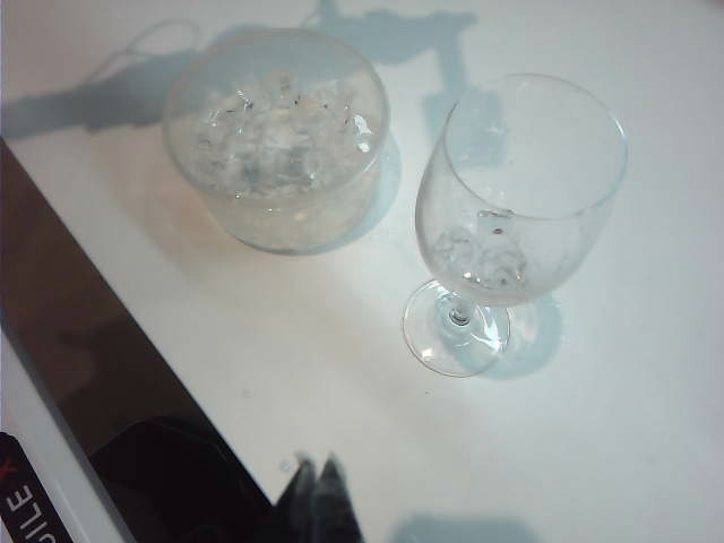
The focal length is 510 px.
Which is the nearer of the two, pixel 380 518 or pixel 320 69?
pixel 380 518

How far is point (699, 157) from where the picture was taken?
42.3 centimetres

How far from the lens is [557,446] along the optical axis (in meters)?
0.333

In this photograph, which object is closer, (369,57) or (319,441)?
(319,441)

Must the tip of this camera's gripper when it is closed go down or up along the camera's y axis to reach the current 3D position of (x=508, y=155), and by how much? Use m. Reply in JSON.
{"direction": "up", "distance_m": 0.084}

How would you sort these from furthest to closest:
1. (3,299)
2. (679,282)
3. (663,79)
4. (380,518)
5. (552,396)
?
(663,79)
(3,299)
(679,282)
(552,396)
(380,518)

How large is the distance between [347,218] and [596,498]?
0.249 meters

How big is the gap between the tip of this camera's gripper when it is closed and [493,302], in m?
0.145

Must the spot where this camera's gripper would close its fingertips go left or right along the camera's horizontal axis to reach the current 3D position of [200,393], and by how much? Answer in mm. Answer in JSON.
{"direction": "left", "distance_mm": 106}

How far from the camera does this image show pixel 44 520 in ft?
1.017

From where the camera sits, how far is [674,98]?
449 mm

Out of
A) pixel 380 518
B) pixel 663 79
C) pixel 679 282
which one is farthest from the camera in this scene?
pixel 663 79

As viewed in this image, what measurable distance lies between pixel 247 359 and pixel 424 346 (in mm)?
126

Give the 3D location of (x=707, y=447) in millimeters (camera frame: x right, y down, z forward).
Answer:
(217, 114, 330)

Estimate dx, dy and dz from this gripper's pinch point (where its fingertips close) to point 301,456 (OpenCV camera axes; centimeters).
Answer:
(-3.5, 8.4, 23.9)

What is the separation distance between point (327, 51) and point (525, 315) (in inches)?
9.58

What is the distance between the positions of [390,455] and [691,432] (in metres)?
0.195

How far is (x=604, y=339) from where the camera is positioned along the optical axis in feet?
1.186

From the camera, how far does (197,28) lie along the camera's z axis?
1.660ft

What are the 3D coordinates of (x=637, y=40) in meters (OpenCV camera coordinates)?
(0.250, -0.214, 0.480)

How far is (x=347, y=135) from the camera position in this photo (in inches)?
15.26

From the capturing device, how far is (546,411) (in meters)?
0.342

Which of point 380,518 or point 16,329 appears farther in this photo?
point 16,329

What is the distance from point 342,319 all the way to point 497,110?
0.691 ft

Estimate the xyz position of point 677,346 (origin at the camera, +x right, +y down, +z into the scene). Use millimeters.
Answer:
(214, 53, 358)

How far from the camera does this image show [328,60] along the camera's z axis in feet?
1.270

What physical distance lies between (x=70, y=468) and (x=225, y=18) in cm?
41.9
